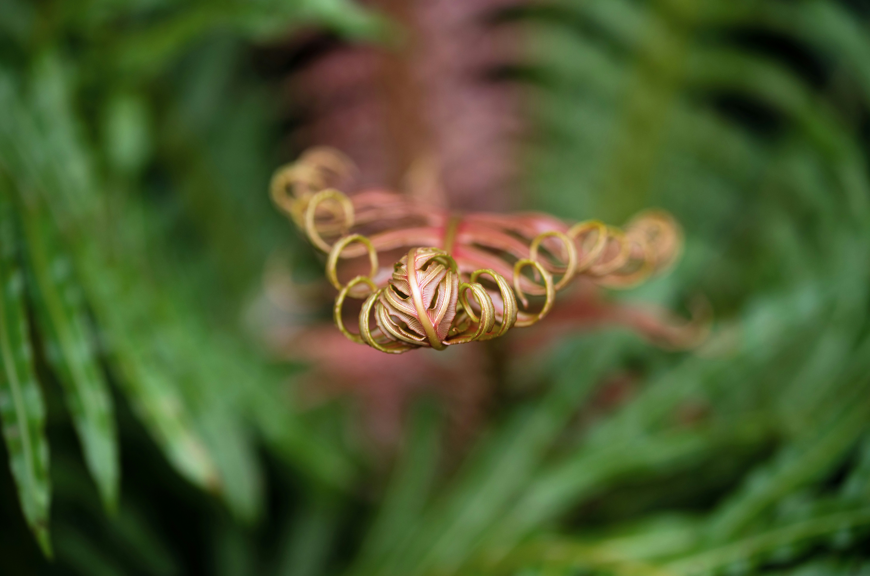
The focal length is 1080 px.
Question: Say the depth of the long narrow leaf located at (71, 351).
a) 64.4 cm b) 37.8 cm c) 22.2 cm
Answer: c

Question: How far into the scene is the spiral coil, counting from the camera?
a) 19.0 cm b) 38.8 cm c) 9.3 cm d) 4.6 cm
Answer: a

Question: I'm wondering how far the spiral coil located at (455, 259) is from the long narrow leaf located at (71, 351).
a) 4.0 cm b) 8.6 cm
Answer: b

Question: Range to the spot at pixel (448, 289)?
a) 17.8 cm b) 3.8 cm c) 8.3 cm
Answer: a

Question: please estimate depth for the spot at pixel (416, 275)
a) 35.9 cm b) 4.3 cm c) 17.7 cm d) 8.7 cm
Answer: c

